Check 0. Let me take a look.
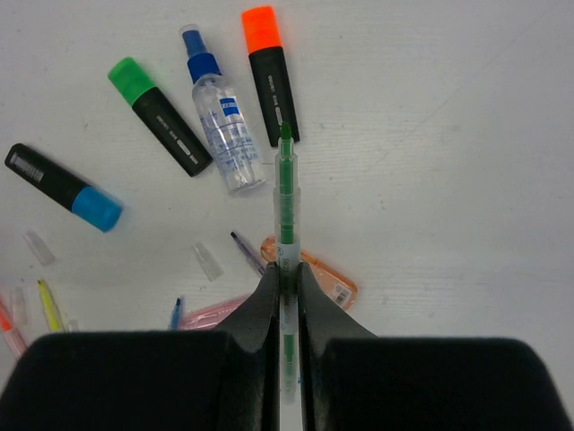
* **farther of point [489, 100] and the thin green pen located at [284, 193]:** Point [489, 100].
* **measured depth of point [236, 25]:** 282 millimetres.
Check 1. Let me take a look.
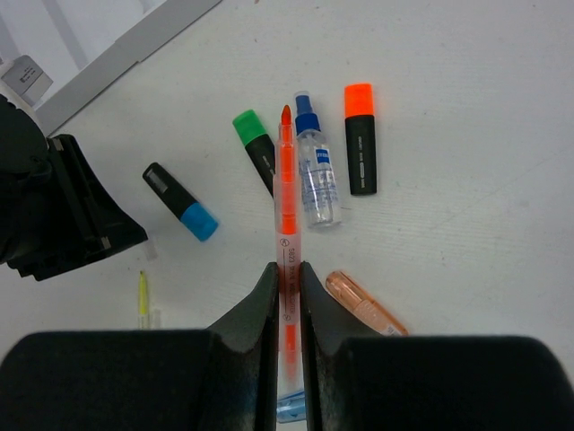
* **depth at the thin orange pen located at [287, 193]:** 119 millimetres.
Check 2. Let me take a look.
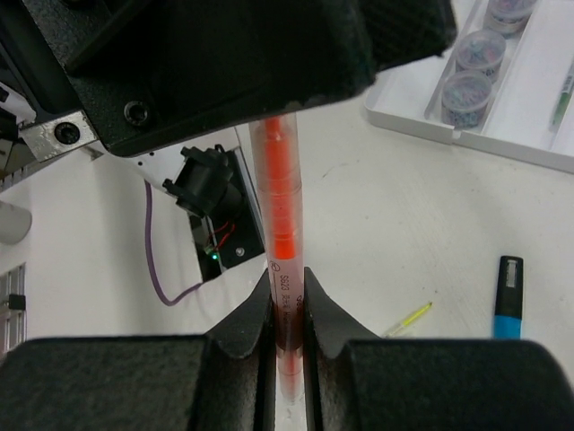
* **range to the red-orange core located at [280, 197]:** 83 millimetres.
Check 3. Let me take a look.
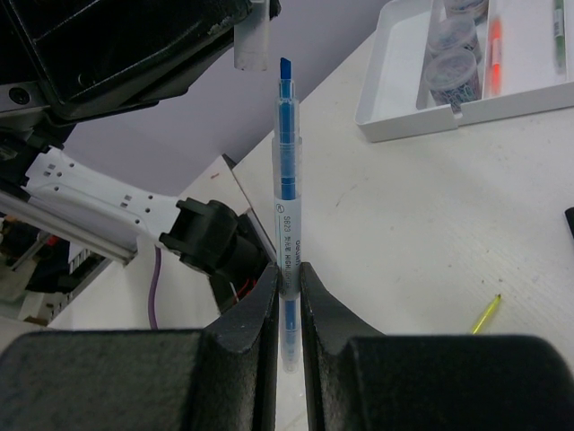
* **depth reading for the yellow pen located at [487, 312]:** 332 millimetres.
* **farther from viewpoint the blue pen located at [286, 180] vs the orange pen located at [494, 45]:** The orange pen.
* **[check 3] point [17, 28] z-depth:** 113 millimetres.
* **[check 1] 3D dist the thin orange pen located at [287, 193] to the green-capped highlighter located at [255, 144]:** 240 millimetres.
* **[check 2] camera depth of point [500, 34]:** 462 millimetres.
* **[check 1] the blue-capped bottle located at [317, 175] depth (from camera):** 316 millimetres.
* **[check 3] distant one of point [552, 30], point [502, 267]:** Point [552, 30].
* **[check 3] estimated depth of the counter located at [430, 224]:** 411 millimetres.
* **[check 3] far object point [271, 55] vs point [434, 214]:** Point [271, 55].
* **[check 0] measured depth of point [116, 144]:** 295 millimetres.
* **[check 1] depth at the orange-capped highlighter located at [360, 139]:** 323 millimetres.
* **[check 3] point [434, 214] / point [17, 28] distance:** 399 millimetres.
